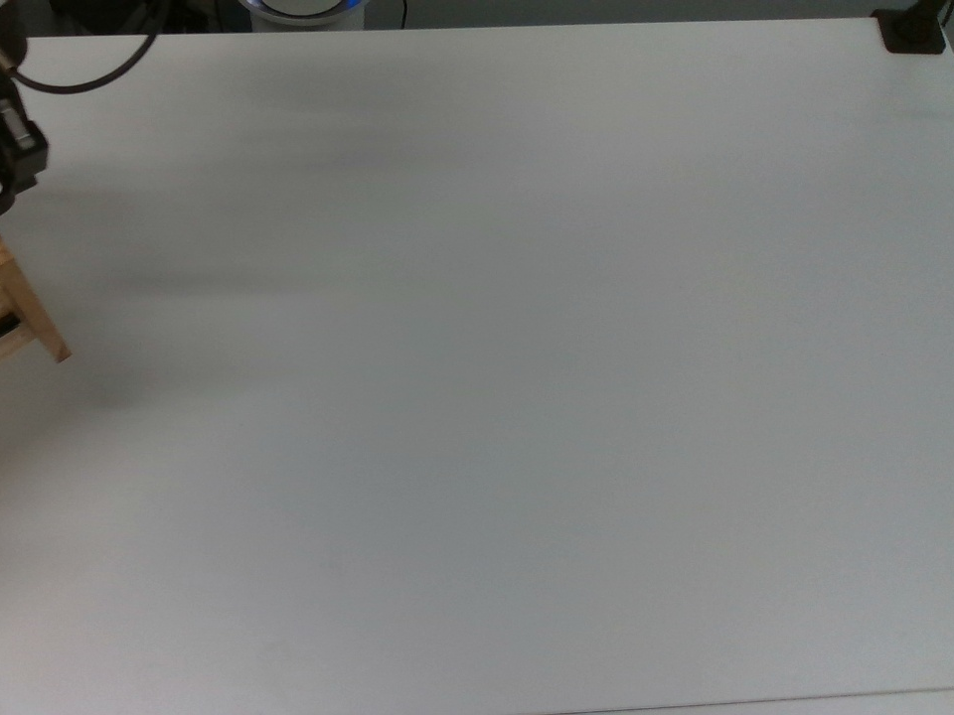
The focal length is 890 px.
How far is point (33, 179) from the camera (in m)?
0.697
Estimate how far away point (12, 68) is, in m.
0.592
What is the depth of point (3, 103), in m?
0.605
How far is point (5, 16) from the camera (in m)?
0.566
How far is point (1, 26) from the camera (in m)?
0.567
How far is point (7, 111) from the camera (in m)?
0.608
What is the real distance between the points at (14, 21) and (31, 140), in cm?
7.8
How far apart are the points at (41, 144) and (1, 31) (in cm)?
7.9
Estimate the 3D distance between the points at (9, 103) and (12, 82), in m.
0.025
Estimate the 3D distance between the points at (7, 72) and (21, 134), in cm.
4.1
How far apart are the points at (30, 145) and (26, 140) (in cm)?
0.4
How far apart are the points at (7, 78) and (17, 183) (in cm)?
11.3
